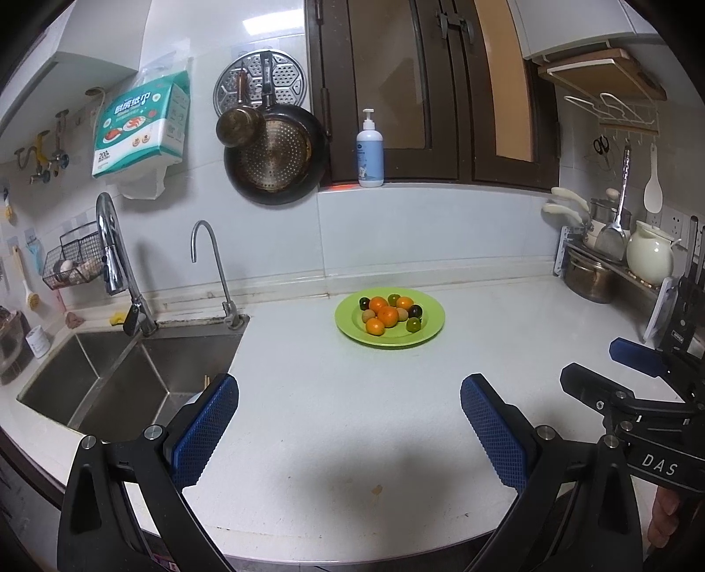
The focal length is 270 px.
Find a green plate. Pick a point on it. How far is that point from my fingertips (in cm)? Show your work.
Where the fingertips would meet: at (349, 368), depth ≈ 13.1 cm
Green plate: at (430, 335), depth ≈ 46.2 cm
Ahead = object depth − fingertip depth = 46.2 − 13.1 = 33.1 cm
Right of the fingertips ≈ 14.3 cm
Down from the fingertips ≈ 3.0 cm
Total distance = √(ahead² + right² + down²) = √(33.1² + 14.3² + 3.0²) = 36.2 cm
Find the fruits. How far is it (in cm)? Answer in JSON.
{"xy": [389, 315], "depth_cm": 50.0}
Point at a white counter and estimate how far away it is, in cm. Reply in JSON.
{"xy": [309, 396], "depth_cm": 37.8}
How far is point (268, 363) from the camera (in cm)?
44.8
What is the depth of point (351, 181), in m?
0.617
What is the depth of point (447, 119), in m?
0.550
